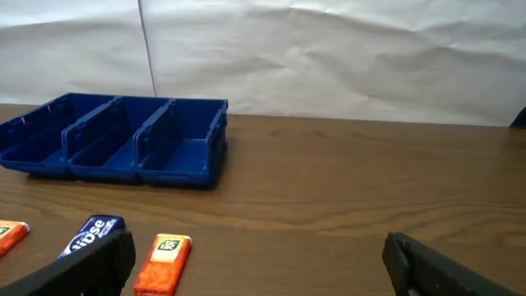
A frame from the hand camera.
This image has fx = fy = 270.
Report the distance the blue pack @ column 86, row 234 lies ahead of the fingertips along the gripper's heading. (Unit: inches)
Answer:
4.9
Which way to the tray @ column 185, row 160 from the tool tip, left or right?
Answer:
left
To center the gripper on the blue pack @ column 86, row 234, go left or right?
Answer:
left
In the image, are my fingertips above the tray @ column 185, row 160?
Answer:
no
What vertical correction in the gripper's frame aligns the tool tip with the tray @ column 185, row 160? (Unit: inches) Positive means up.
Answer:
-6.0
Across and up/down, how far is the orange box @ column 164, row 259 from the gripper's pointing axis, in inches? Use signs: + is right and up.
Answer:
(-3.8, -5.7)
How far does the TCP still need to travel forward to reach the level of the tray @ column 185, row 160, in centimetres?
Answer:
30.9
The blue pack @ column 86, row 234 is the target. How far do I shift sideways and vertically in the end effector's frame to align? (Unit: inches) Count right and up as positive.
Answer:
(-7.2, -5.2)
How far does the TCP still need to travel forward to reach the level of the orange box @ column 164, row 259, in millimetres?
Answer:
106
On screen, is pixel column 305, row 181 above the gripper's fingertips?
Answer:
yes
